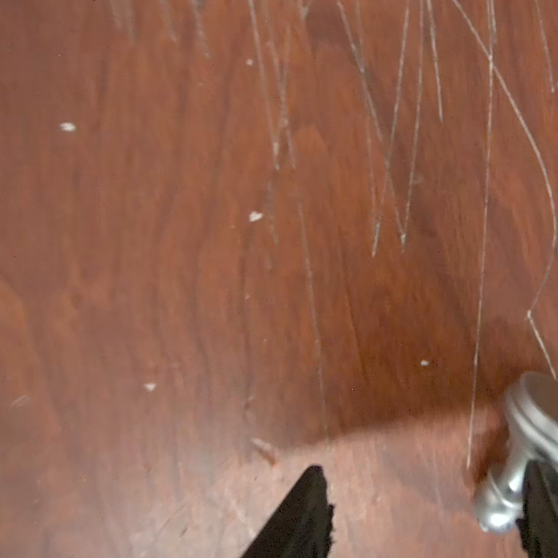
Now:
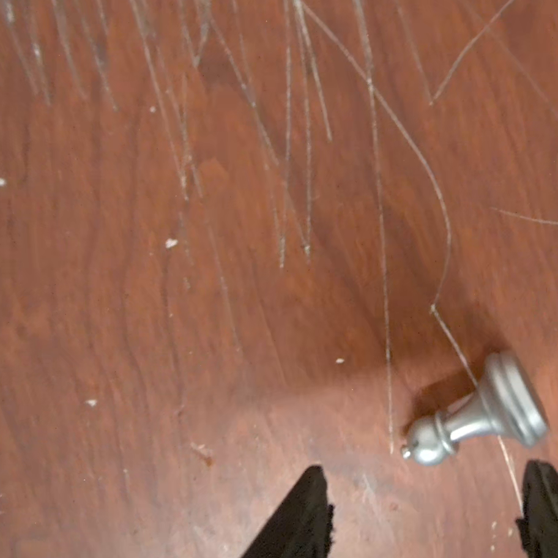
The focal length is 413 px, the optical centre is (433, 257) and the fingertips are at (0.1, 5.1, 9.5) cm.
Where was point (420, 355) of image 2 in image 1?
[509, 363]
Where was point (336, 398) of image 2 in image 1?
[416, 403]
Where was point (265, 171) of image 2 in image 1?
[367, 145]
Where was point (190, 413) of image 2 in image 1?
[257, 407]
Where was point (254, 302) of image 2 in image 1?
[340, 291]
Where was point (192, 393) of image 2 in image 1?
[262, 385]
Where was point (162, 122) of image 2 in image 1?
[259, 78]
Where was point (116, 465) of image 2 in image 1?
[170, 457]
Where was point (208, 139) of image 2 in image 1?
[308, 103]
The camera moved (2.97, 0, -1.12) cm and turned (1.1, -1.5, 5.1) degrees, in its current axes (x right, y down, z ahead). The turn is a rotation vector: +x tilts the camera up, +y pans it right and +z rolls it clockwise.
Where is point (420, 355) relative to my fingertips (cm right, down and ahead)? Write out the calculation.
Same point in image 1: (509, 363)
Lens distortion: small
With the camera's turn undone = (509, 363) rotated by (-1.1, 1.5, -5.1) degrees = (530, 364)
Disparity in x = 530 - 420 = 110 px
Pixels from centre = 530 - 433 = 97 px
Depth = (focal length * move right - pixels from centre * move ahead) / disparity = (413 * 2.97 - 97 * (-1.12)) / 110 = (1226.61 - (-108.64)) / 110 = 1335.25 / 110 = 12.1 cm
Right of the camera ~ -0.4 cm
Down from the camera ~ 2.7 cm
Offset = (right, down, depth) - fingertips = (-0.4, 2.7, 12.1) - (0.1, 5.1, 9.5) = (-0.5, -2.4, 2.6) cm
Between the fingers? no
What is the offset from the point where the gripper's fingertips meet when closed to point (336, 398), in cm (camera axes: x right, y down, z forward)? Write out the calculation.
Same point in image 1: (416, 403)
Lens distortion: small
With the camera's turn undone = (416, 403) rotated by (-1.1, 1.5, -5.1) degrees = (440, 412)
Disparity in x = 440 - 336 = 104 px
Pixels from centre = 440 - 433 = 7 px
Depth = (focal length * move right - pixels from centre * move ahead) / disparity = (413 * 2.97 - 7 * (-1.12)) / 104 = (1226.61 - (-7.84)) / 104 = 1234.45 / 104 = 11.9 cm
Right of the camera ~ -2.8 cm
Down from the camera ~ 3.8 cm
Offset = (right, down, depth) - fingertips = (-2.8, 3.8, 11.9) - (0.1, 5.1, 9.5) = (-2.9, -1.3, 2.4) cm
Between the fingers? no
